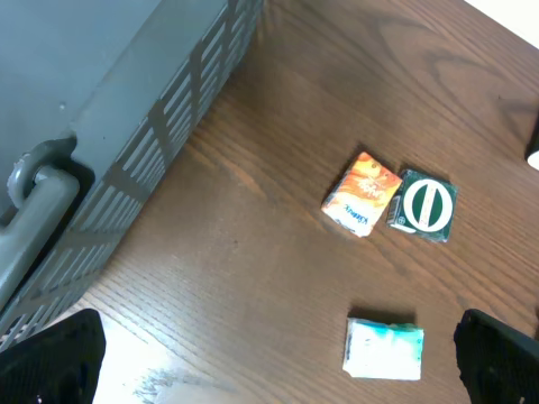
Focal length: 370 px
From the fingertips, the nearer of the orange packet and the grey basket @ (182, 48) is the grey basket.
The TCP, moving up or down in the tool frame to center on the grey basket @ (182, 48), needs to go 6.1 cm up.
